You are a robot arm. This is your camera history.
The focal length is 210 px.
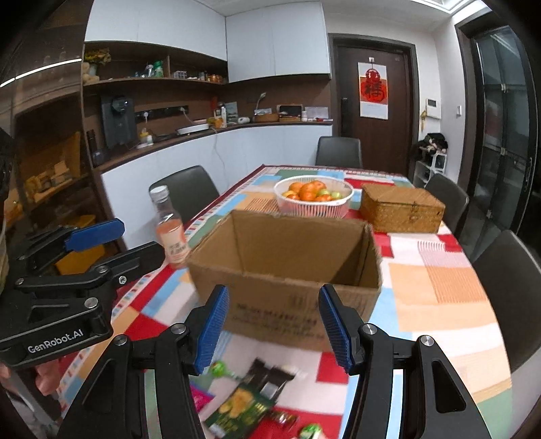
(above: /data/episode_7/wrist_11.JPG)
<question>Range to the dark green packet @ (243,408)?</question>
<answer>182 mm</answer>
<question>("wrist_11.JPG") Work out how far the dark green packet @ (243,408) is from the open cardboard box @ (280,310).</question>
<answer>137 mm</answer>
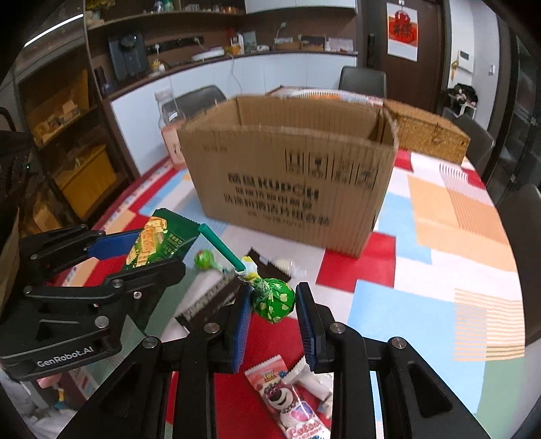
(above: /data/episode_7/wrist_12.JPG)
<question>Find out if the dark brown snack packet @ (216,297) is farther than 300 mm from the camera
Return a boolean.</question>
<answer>false</answer>
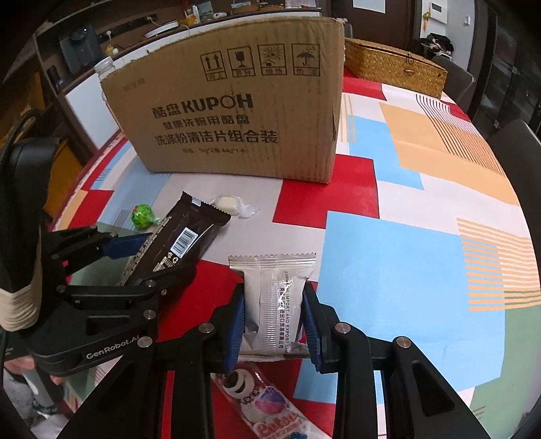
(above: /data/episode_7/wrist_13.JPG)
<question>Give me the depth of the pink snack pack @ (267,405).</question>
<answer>100 mm</answer>
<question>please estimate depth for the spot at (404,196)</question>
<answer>183 mm</answer>
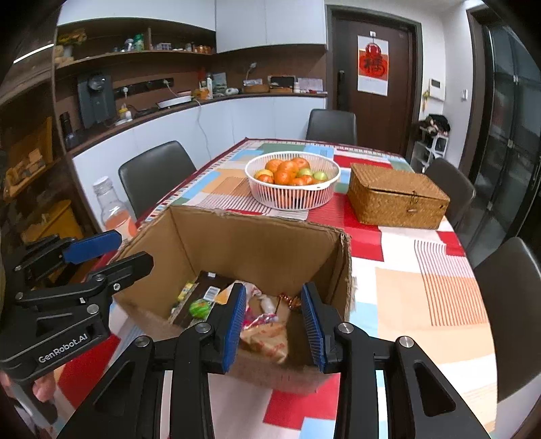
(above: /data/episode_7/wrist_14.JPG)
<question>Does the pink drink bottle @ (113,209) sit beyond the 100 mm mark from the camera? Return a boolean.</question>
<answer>true</answer>
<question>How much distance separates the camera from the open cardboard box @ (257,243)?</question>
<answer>251 mm</answer>
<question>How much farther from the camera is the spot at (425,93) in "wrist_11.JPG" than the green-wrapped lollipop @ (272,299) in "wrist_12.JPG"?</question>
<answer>1281 mm</answer>
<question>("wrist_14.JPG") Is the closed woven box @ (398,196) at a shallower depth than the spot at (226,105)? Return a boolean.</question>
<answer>true</answer>
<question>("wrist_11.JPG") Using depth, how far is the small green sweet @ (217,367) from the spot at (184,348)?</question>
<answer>228 mm</answer>
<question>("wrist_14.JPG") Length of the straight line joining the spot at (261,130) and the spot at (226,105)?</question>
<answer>428 mm</answer>
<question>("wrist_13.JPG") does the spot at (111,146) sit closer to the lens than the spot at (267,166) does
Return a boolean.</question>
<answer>false</answer>
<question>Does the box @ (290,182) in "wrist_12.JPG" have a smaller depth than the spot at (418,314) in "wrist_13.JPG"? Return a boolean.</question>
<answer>false</answer>
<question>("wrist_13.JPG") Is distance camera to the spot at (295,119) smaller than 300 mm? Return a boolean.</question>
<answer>true</answer>
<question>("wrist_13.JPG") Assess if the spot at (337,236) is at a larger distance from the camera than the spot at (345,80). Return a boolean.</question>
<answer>false</answer>
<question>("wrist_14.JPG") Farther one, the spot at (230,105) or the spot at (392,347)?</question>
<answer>the spot at (230,105)</answer>
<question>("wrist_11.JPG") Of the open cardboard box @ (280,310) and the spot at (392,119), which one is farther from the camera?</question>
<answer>the spot at (392,119)</answer>
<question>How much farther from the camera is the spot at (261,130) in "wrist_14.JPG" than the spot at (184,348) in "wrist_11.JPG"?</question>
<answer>1756 mm</answer>
